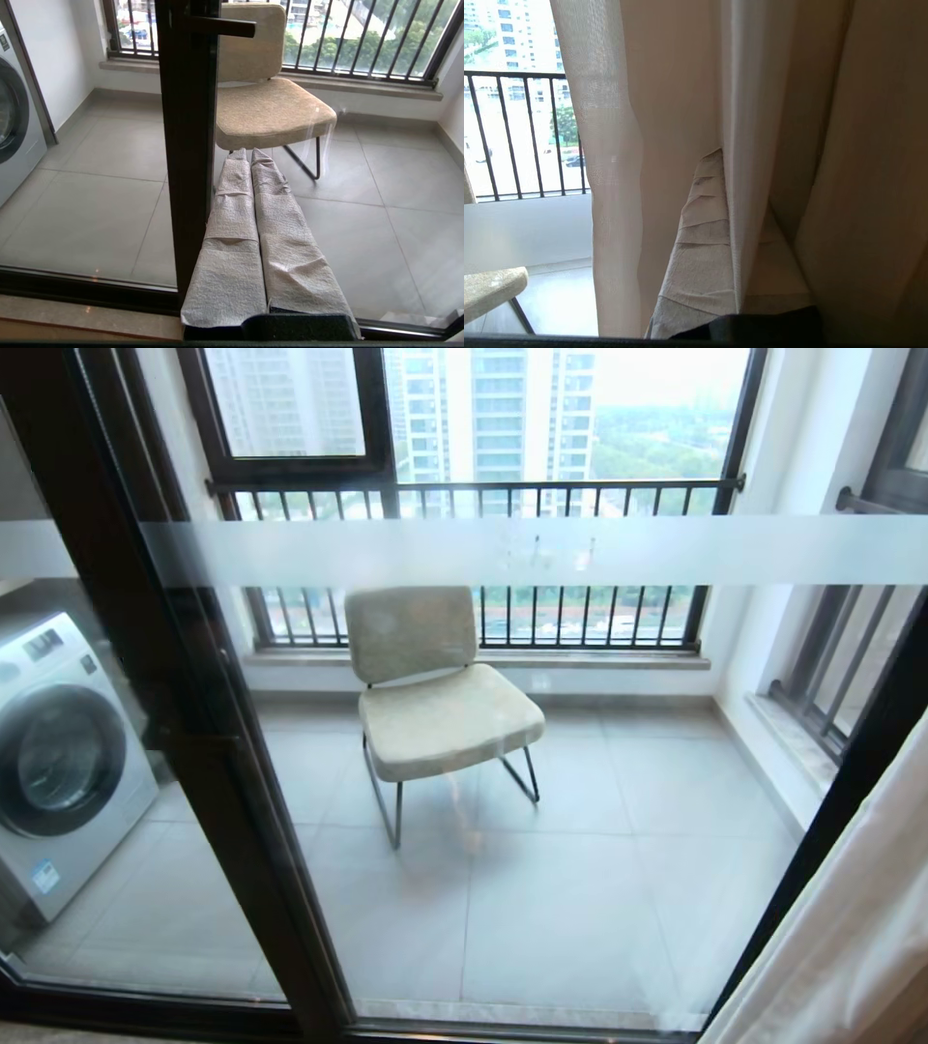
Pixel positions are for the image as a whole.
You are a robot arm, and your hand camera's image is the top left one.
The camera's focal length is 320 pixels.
[INFO] depth reading for the point at 378,18: 6 feet.
[INFO] the point at 131,210 depth: 5 feet.
[INFO] the point at 369,330 depth (from camera): 4 feet.
[INFO] estimated depth of the point at 351,126: 7 feet.
[INFO] distance camera to the point at 82,102: 7 feet.
[INFO] the point at 114,35 depth from viewpoint: 7 feet.
[INFO] depth of the point at 19,116: 5 feet.
[INFO] the point at 131,210 distance from the black door handle @ 222,27: 4 feet.
